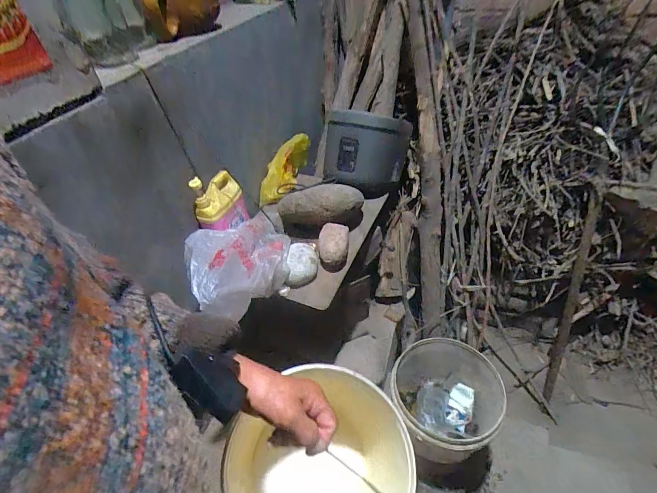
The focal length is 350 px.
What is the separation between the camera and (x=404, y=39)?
1008mm

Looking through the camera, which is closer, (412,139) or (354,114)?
(354,114)

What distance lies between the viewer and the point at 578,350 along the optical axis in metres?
1.737

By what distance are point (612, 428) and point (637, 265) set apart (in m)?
0.739

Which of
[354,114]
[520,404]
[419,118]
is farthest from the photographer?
[520,404]

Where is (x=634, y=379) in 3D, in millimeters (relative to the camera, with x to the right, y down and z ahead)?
(1403, 610, 1611)

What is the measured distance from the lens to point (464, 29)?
4.287ft

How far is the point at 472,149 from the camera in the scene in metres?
1.291

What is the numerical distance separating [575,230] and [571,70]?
0.643 metres

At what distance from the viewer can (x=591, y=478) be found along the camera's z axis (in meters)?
1.332

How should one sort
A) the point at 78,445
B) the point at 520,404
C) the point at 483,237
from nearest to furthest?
the point at 78,445, the point at 483,237, the point at 520,404

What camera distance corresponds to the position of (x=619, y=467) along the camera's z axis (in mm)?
1370

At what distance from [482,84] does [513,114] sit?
154 millimetres

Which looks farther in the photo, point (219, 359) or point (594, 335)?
point (594, 335)

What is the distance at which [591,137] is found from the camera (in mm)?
1192

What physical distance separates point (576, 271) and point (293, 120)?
1332mm

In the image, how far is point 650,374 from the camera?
1.581 m

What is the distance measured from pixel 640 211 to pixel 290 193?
4.334 ft

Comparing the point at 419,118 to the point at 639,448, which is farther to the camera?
the point at 639,448

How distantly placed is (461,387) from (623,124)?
1.004 meters

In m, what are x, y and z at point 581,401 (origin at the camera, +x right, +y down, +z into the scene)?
(1.195, 0.732, 1.659)

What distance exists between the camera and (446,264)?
4.638ft

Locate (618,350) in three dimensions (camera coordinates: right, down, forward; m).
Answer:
(1.367, 0.493, 1.658)
